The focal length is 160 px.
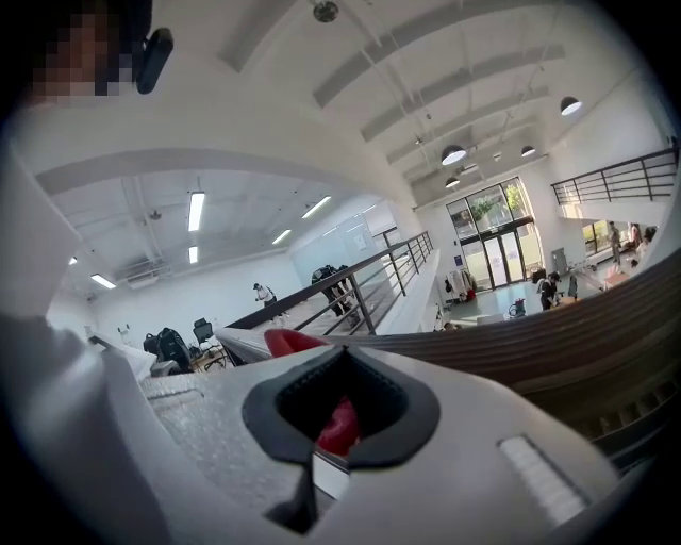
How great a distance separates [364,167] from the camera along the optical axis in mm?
2568

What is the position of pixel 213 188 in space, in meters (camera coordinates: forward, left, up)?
(2.623, 2.820, 1.658)

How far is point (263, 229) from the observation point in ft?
18.944

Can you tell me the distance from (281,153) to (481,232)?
731.7cm

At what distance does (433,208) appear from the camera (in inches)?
236.24

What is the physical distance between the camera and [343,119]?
2367 millimetres

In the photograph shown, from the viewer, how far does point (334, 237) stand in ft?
17.719

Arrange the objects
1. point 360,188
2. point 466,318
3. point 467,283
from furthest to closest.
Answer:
1. point 467,283
2. point 466,318
3. point 360,188

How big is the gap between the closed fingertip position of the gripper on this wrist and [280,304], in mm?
996

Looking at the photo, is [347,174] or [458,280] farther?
[458,280]

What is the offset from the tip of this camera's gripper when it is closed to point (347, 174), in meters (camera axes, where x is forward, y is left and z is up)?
(1.886, -0.017, 1.313)

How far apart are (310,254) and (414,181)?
5247 mm

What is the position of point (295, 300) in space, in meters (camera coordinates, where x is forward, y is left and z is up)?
(1.080, 0.359, -0.234)

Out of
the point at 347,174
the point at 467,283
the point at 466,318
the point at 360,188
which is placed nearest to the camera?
the point at 347,174

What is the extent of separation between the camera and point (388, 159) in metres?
4.038

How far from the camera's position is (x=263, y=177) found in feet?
10.214

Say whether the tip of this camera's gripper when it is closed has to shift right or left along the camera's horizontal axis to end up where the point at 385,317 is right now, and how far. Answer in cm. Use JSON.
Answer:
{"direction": "right", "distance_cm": 51.4}

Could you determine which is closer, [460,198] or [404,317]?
[404,317]

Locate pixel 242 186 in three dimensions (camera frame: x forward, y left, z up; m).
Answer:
(3.064, 2.386, 1.837)

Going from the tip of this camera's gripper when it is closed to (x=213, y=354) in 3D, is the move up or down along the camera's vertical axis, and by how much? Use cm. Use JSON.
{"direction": "down", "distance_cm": 79.1}

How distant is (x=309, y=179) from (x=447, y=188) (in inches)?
240.59

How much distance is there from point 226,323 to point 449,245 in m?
9.004

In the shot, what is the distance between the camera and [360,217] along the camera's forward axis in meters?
4.790

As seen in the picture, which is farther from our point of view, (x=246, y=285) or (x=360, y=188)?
(x=246, y=285)

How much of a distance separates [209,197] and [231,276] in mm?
3160

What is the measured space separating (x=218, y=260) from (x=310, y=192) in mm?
3908

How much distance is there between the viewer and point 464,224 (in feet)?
18.377
